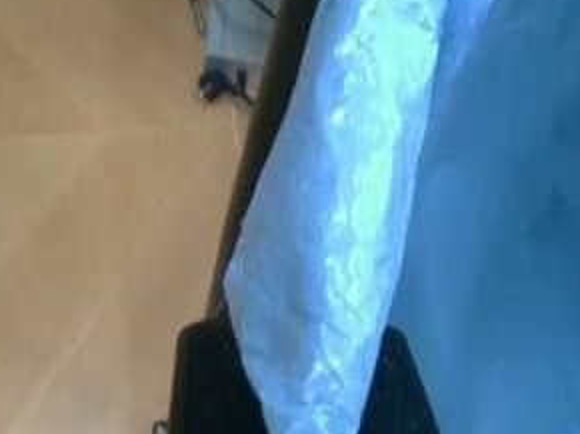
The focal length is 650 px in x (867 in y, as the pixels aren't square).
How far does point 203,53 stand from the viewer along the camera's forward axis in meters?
1.08

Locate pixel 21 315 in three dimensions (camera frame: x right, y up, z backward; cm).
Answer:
(-37.1, -10.0, -85.9)

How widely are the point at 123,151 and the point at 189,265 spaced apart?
17.4 centimetres

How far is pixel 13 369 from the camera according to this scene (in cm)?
82.9

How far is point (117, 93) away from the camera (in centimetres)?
101.9

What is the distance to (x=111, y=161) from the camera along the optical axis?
38.32 inches

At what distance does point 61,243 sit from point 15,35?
29.0 centimetres

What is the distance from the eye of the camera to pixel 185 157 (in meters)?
1.00

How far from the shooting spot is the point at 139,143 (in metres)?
0.99

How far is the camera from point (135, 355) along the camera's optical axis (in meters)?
0.87

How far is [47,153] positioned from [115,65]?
161 millimetres

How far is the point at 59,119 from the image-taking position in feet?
3.22

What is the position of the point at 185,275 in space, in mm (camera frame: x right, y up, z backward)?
(-152, -63, -932)

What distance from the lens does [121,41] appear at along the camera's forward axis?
3.468ft

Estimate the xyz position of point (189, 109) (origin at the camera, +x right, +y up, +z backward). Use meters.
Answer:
(-0.160, 0.127, -1.036)
